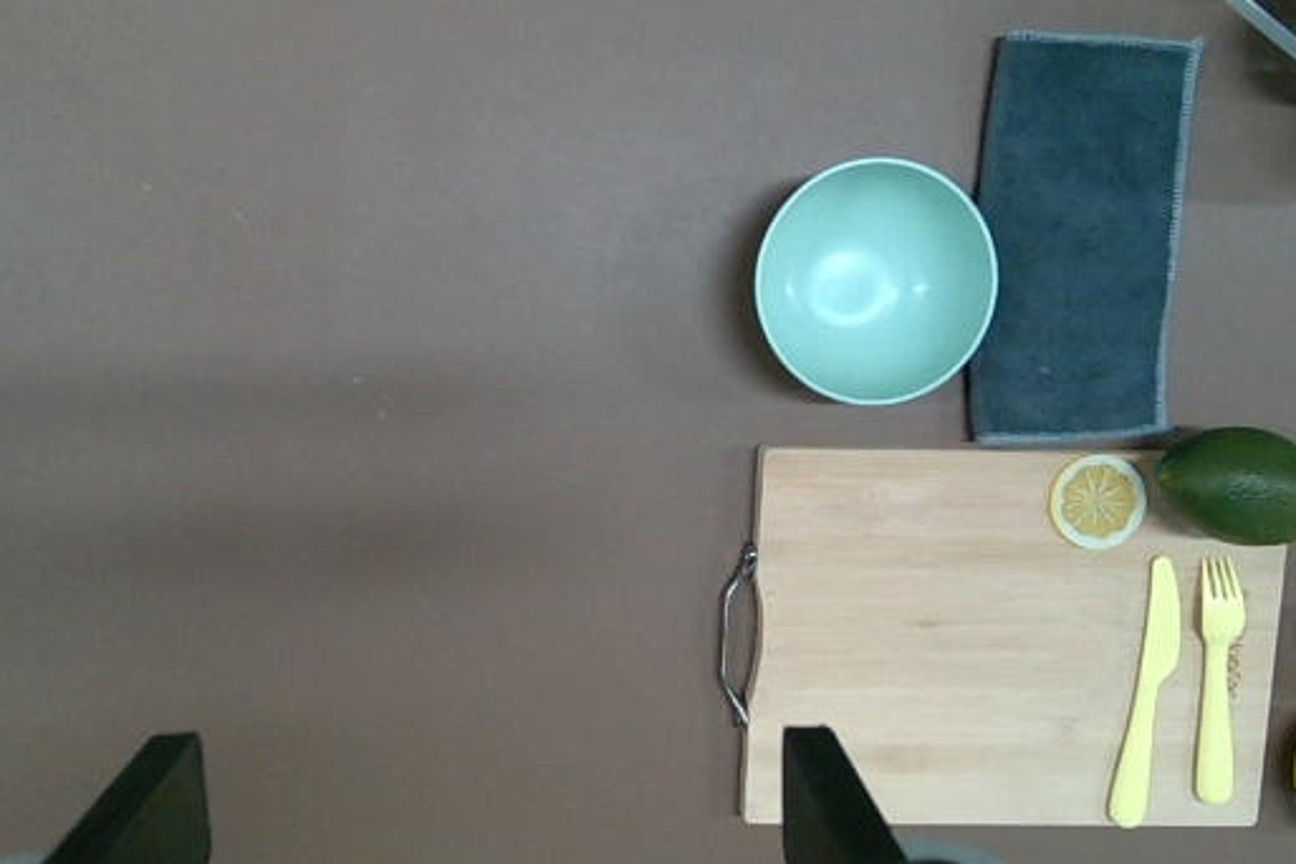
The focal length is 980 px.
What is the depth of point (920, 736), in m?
0.599
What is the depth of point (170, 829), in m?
0.135
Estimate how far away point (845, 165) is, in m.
0.520
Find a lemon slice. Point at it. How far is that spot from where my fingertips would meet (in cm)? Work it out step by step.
Where the fingertips would meet: at (497, 743), depth ≈ 16.4 cm
Lemon slice: at (1097, 496), depth ≈ 58.3 cm
Forward = object depth − fingertip depth = 58.3 − 16.4 = 41.9 cm
Right of the fingertips ≈ 33.3 cm
Down from the fingertips ≈ 0.5 cm
Total distance = √(forward² + right² + down²) = √(41.9² + 33.3² + 0.5²) = 53.5 cm
